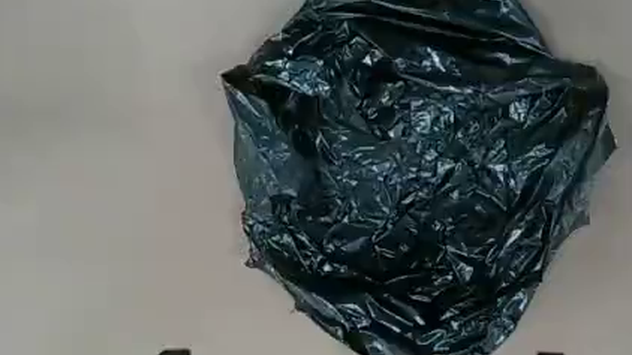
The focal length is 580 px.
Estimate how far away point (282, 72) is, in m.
0.47
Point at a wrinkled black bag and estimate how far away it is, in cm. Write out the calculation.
Pixel: (420, 150)
Edge pixels: (286, 288), (535, 27)
Span in pixels = √((535 - 286)² + (288 - 27)²) = 361 px
Physical span ≈ 32.8 cm
Depth = focal length · physical span / span in pixels = 580 · 32.8 / 361 = 52.7 cm
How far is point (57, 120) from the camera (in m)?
0.55
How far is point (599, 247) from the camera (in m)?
0.59
